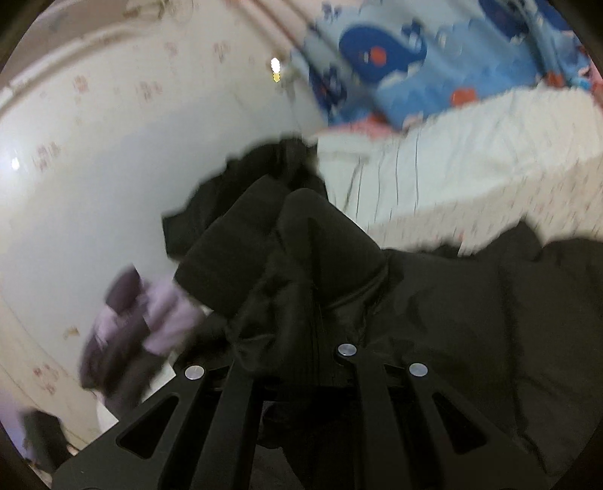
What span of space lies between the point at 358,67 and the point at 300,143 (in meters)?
0.354

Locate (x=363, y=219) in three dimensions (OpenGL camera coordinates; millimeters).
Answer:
(163, 55, -526)

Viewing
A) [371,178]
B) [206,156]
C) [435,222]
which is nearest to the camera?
[435,222]

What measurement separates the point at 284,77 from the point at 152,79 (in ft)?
2.056

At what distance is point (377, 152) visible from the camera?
630 mm

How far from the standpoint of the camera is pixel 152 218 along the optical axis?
69.5 centimetres

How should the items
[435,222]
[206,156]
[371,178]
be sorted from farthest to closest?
1. [206,156]
2. [371,178]
3. [435,222]

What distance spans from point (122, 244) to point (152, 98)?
0.646 meters

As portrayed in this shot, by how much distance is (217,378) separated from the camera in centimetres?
6.9

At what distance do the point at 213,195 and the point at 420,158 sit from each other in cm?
56.9

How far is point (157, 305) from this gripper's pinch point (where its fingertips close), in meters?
0.370

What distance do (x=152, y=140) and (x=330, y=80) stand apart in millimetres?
717

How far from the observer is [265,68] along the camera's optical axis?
82.2 centimetres

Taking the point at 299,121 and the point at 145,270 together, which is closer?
the point at 145,270

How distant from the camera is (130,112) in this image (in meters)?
0.639

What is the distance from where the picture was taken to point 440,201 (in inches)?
15.19

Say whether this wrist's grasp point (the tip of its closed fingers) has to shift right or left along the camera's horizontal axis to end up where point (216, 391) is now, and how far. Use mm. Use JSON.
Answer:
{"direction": "left", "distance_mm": 27}

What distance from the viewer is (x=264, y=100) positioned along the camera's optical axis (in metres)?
0.949

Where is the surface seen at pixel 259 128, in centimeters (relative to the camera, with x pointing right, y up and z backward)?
(-17.9, 58.4, -106.1)

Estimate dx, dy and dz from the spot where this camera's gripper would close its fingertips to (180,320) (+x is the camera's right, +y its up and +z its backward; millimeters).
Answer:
(-218, -110, -248)

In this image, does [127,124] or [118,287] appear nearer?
[118,287]

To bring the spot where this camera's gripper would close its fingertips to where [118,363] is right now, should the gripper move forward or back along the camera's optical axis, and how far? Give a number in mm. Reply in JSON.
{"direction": "forward", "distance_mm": 145}

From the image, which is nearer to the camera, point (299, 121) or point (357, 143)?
point (357, 143)

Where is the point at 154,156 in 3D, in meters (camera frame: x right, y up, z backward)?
(-0.541, 0.334, -0.719)

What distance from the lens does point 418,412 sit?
43 millimetres

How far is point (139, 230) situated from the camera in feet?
2.155

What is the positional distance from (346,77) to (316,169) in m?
0.383
